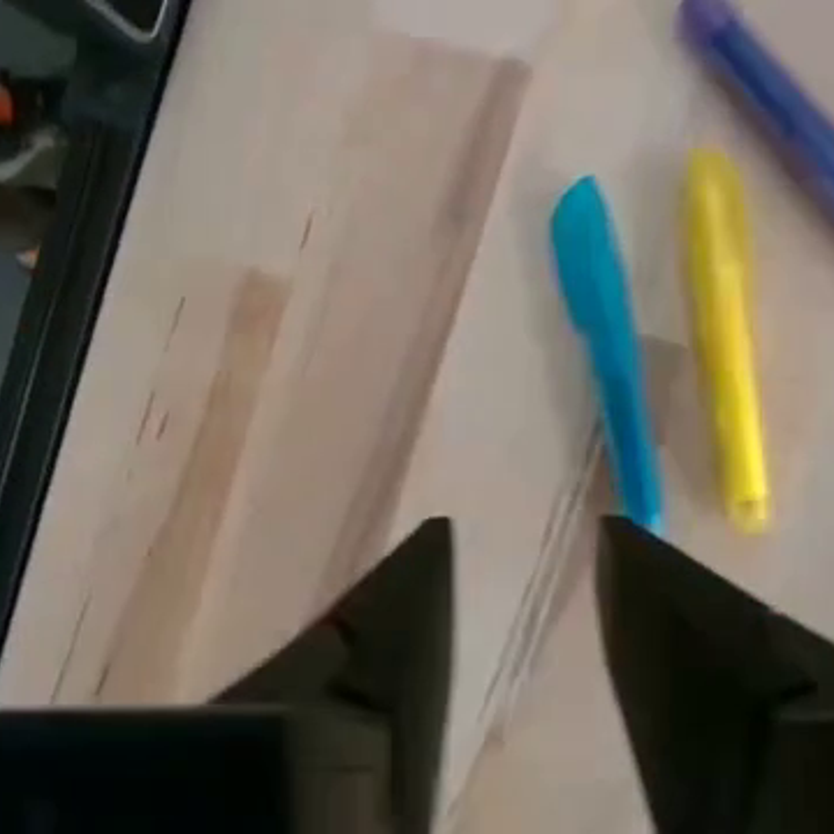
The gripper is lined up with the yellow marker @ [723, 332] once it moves 52 millimetres right and 13 millimetres up.
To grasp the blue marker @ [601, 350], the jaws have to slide right.
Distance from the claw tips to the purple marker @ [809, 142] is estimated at 126 millimetres.
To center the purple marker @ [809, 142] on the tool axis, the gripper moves 71 millimetres right and 55 millimetres up.
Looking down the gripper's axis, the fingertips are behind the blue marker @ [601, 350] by 80 millimetres.
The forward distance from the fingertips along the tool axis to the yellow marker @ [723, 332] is 76 millimetres.
